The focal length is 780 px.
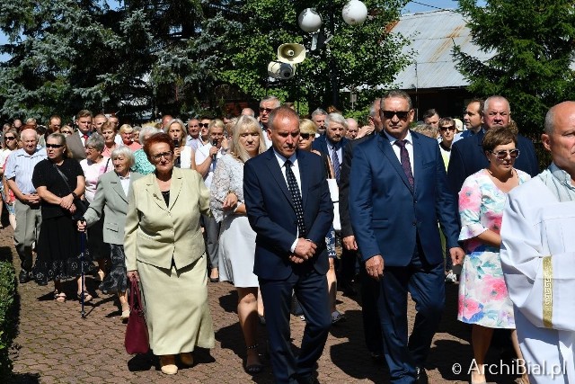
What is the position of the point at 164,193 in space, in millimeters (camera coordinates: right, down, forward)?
(-1045, 15, 6617)

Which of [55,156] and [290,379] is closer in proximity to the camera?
[290,379]

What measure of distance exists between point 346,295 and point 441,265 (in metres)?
3.55

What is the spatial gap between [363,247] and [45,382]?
288cm

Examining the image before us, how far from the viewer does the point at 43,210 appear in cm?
915

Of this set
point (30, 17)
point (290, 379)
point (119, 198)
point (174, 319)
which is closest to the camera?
point (290, 379)

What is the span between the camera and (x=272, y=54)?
68.8ft

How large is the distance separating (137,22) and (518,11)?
1068cm

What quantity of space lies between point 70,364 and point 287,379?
7.51 ft

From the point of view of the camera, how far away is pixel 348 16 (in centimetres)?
1533

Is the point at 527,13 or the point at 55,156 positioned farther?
the point at 527,13

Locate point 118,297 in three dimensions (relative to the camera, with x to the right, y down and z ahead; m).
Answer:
(-2.00, 1.24, 9.18)

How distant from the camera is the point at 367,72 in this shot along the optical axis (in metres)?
20.6

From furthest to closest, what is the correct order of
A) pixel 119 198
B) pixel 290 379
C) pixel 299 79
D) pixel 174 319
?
pixel 299 79, pixel 119 198, pixel 174 319, pixel 290 379

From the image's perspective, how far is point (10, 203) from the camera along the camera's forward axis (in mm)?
13023

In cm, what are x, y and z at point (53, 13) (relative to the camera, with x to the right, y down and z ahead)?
(-703, -535, 2334)

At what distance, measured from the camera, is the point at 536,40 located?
72.7 ft

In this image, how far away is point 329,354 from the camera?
685 centimetres

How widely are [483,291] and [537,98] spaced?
16738 mm

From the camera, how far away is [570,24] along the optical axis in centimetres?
2159

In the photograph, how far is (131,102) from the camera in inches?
972

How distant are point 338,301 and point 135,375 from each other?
299cm

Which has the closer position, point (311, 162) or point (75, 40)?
point (311, 162)
